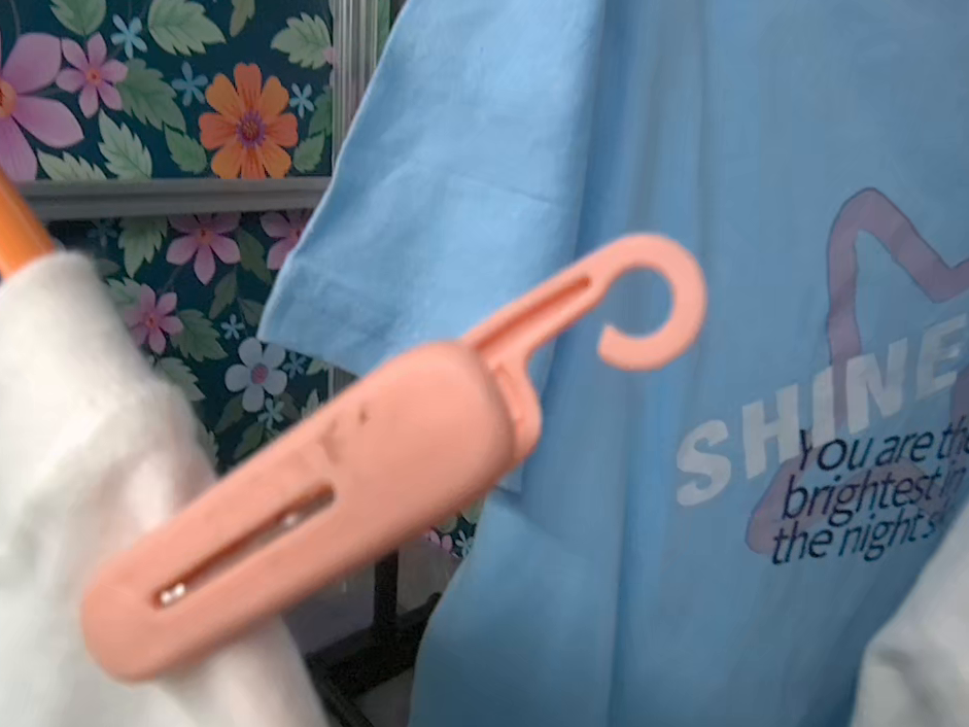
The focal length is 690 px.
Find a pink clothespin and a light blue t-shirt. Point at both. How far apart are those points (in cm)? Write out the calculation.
Pink clothespin: at (436, 426), depth ≈ 7.2 cm
Light blue t-shirt: at (902, 87), depth ≈ 23.6 cm
Offset in the image plane ≈ 20.4 cm
Depth offset = 23.6 − 7.2 = 16.4 cm
Total distance = √(offset in the image plane² + depth offset²) = √(20.4² + 16.4²) = 26.2 cm
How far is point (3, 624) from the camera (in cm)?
10.7
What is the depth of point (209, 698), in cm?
9.1
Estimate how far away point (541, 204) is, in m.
0.20
